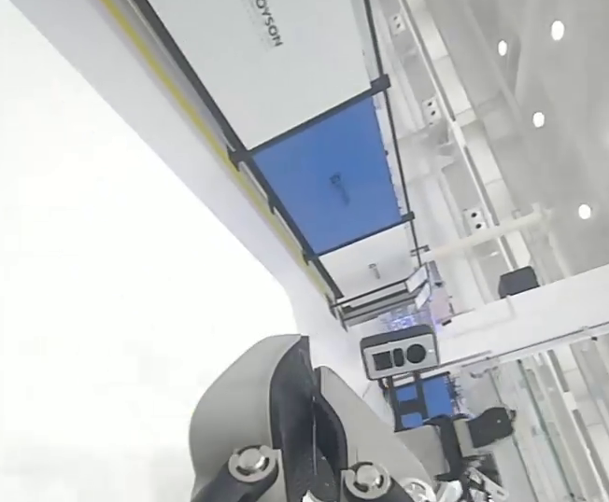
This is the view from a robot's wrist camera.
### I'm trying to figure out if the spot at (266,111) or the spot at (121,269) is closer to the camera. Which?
The spot at (121,269).

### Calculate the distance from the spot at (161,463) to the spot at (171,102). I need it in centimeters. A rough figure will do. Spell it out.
One hundred seventy-nine centimetres.

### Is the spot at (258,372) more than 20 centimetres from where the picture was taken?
No.

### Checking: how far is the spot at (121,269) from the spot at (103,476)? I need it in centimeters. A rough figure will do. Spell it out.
Eighteen centimetres.

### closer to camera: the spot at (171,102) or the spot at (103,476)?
The spot at (103,476).

